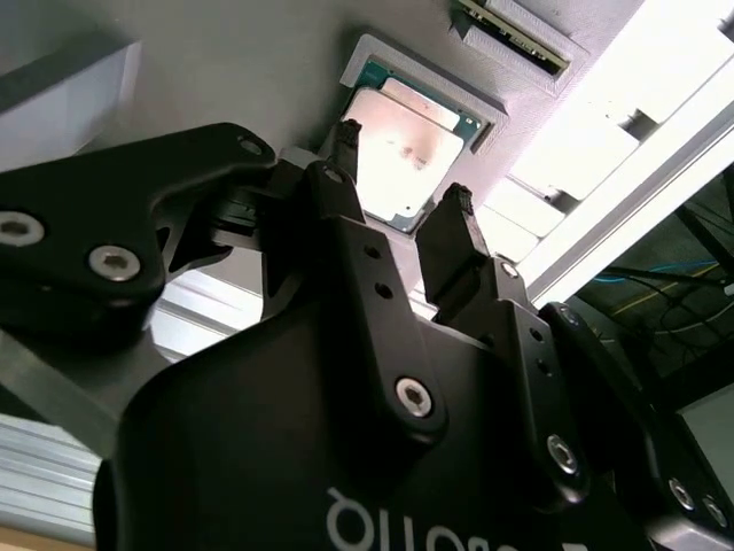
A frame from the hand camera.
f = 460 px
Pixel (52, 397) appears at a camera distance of 2.5 inches.
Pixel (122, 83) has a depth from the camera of 6.5 inches.
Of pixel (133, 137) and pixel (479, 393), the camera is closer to pixel (479, 393).
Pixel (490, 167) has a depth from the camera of 7.1 inches.
